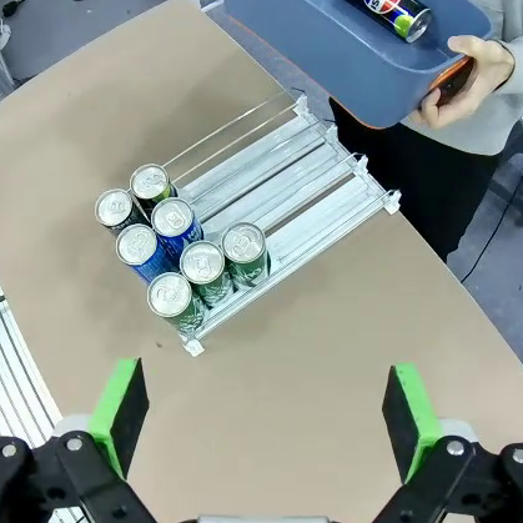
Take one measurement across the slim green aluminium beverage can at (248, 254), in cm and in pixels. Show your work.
Actual size: about 4.6 cm
Endpoints: (227, 261), (266, 249)
Apparent size = sqrt((266 - 227)^2 + (261 - 249)^2) = 41 px
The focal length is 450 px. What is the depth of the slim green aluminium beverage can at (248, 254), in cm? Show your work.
Distance from the camera = focal length * actual size / apparent size = 450 * 4.6 / 41 = 50.5 cm
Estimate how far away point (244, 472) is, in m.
0.554
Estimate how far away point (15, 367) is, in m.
0.749
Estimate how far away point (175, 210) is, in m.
0.535
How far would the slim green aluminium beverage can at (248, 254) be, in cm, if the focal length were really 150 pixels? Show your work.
Distance from the camera = focal length * actual size / apparent size = 150 * 4.6 / 41 = 16.8 cm
